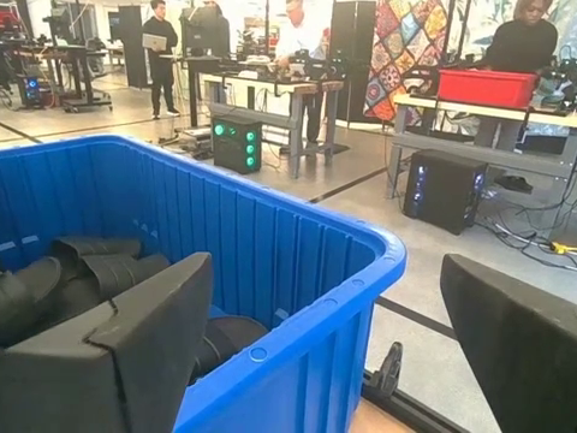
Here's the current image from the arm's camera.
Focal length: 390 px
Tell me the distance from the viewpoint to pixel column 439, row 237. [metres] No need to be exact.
~2.66 metres
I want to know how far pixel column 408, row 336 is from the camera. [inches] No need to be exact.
~70 inches
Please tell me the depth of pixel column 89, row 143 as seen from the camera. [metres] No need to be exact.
~0.61 metres
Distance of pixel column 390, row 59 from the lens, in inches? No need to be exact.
~210 inches
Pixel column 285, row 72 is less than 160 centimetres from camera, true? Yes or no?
no
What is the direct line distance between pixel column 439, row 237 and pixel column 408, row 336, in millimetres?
~1097 millimetres
